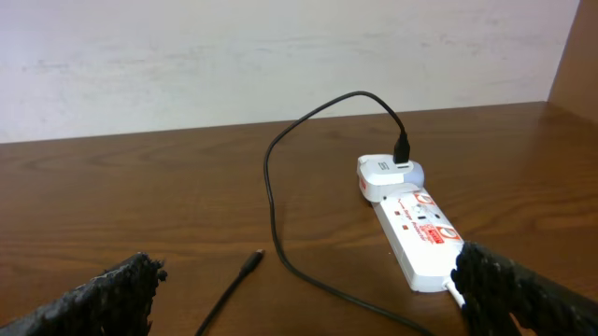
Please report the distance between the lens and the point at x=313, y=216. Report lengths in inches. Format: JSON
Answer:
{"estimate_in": 14.5}
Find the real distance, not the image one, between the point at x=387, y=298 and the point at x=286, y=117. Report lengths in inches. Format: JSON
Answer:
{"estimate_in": 16.4}
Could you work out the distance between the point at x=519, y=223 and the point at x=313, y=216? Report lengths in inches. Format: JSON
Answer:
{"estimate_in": 9.1}
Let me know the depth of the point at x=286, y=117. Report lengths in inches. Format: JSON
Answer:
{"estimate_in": 24.0}
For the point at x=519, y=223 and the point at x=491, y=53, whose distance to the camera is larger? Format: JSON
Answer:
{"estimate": "point at x=491, y=53"}
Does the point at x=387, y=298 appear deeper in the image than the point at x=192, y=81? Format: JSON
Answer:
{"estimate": false}
